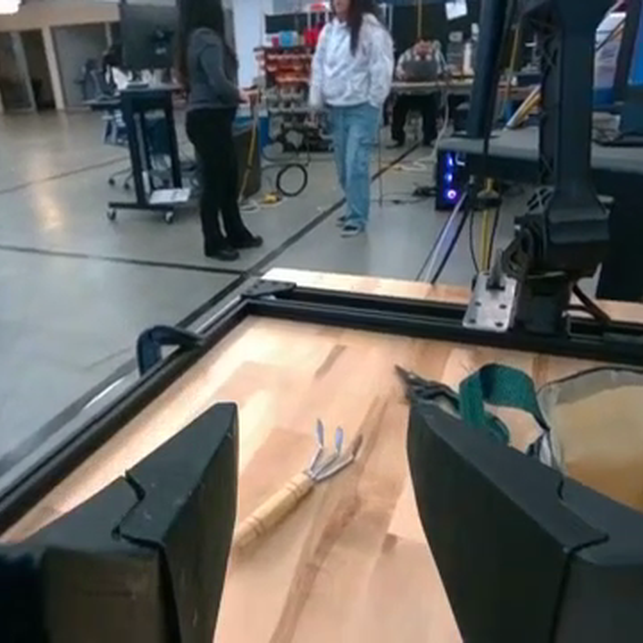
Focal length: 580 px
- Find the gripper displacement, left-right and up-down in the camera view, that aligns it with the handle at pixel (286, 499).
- left: 0.1 centimeters; down: 22.1 centimeters
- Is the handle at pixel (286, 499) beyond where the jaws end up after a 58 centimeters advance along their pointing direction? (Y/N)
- N
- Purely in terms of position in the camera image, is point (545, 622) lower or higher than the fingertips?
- lower
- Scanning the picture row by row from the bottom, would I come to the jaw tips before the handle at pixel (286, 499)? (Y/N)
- N
